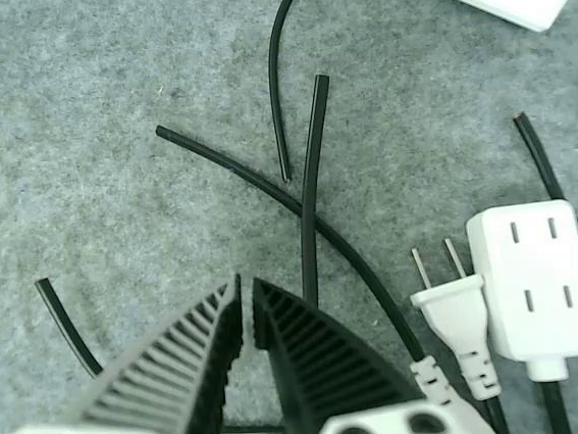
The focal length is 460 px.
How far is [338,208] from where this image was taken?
161mm

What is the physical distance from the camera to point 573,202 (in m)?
0.158

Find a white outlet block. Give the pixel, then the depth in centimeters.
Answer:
[533,278], 13.9 centimeters

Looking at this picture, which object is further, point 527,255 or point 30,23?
point 30,23

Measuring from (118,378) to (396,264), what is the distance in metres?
0.100

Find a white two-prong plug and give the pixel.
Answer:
[457,317]

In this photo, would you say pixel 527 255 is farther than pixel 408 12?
No

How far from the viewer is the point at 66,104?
0.556 feet

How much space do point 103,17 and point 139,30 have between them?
15 mm

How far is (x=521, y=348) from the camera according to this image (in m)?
0.138

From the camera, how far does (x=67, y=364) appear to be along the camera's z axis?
0.158 m

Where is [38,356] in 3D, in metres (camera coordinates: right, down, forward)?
(-0.085, 0.047, 0.158)

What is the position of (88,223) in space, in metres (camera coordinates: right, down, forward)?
(-0.071, 0.002, 0.163)

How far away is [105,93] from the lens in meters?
0.169

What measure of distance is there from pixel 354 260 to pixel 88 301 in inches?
3.64

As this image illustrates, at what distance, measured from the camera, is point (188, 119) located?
167 millimetres

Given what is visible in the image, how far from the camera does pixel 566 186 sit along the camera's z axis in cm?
15.9

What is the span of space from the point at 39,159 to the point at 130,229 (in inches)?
1.70
